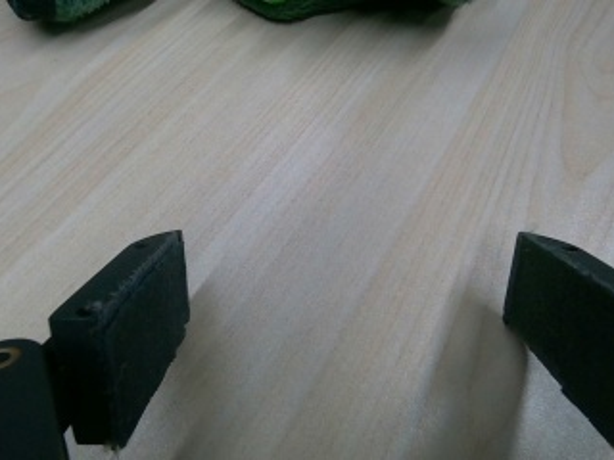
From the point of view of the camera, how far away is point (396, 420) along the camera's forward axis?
9.3 centimetres

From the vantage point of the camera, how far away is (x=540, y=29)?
0.155 meters

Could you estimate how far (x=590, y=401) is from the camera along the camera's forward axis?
0.219 ft

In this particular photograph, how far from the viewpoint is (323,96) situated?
13.9 cm

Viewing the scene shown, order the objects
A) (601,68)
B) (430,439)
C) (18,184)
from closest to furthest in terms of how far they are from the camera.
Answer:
(430,439) → (18,184) → (601,68)

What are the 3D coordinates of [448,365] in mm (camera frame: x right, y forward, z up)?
(34, 99, -32)

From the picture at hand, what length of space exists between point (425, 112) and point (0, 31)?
159mm

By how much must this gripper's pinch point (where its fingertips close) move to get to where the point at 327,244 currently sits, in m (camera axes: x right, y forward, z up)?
(-0.005, 0.000, 0.004)

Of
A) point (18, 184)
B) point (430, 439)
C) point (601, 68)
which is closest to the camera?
point (430, 439)

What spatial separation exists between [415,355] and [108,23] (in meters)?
0.159

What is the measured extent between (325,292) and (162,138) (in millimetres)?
71

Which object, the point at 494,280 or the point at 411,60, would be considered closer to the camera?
the point at 494,280

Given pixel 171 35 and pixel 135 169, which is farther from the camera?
pixel 171 35

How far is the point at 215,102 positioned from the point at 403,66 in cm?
6.6

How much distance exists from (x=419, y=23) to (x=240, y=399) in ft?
0.472

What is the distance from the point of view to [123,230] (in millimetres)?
116

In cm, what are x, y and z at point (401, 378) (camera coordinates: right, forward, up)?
(2.2, 9.7, -3.5)

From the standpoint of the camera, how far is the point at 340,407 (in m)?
0.095

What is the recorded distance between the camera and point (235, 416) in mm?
94

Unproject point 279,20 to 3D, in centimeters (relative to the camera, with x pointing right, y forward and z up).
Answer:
(-1.0, 15.7, 8.0)

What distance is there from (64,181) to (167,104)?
40 millimetres

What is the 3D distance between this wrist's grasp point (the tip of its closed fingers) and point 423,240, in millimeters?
22

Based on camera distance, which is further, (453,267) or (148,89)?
(148,89)

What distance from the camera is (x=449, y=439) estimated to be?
91 millimetres

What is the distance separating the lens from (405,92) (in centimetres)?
14.0

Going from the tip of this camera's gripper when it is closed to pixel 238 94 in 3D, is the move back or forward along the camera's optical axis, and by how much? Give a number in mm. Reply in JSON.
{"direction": "forward", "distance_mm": 26}

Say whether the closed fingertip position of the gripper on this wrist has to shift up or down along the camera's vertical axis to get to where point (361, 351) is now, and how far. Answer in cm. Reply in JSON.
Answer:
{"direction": "down", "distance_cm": 2.2}
